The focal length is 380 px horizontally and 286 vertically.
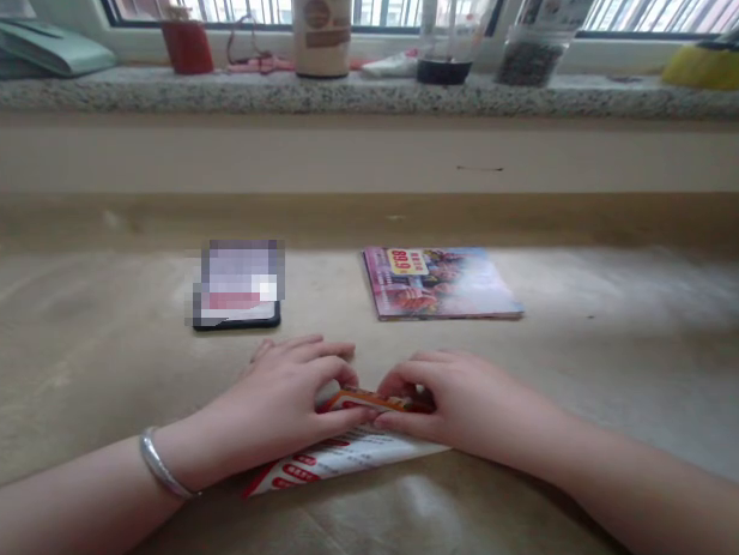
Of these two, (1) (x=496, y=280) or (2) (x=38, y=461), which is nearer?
(2) (x=38, y=461)

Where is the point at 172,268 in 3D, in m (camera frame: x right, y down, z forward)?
(-0.207, -0.011, 0.397)

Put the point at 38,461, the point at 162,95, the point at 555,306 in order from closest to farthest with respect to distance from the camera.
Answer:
1. the point at 38,461
2. the point at 555,306
3. the point at 162,95

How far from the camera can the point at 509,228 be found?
1.745 ft

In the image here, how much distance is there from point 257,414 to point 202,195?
0.479 m

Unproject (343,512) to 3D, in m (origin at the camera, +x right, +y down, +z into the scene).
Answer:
(-0.015, 0.188, 0.202)

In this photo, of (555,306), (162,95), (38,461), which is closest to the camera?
(38,461)

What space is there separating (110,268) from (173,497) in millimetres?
328

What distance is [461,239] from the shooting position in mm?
495

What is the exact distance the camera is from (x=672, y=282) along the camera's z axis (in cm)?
44.4

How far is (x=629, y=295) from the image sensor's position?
0.421 metres

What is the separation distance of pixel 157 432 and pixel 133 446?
1.4 cm

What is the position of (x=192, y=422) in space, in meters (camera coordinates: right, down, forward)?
(-0.098, 0.106, 0.189)

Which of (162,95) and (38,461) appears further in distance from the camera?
(162,95)

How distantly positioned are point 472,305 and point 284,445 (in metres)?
0.253

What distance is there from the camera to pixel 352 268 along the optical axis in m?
0.427

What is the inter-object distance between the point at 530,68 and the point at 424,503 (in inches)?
22.63

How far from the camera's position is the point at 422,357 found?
0.277 m

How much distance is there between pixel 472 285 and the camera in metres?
0.414

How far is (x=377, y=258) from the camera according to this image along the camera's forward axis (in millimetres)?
446

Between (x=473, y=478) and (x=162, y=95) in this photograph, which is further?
(x=162, y=95)

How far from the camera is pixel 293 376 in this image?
0.233 metres

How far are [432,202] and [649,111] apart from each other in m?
0.269
